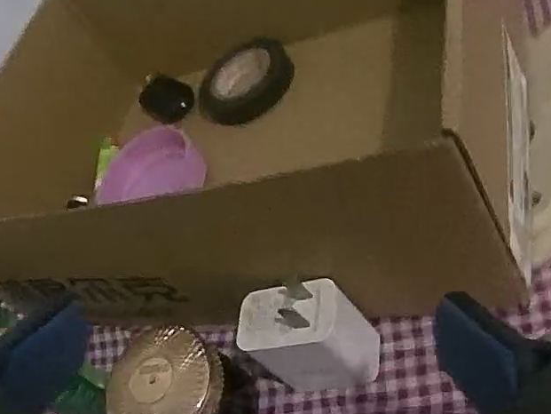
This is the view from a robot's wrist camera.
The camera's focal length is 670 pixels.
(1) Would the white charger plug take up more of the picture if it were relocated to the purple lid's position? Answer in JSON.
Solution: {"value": "no"}
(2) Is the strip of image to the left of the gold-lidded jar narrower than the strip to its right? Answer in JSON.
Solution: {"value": "yes"}
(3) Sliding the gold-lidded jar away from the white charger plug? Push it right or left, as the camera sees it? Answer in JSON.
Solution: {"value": "left"}
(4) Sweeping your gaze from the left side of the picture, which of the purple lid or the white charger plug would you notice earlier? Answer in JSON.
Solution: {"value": "the purple lid"}
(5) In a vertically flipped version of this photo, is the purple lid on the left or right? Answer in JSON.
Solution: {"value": "left"}
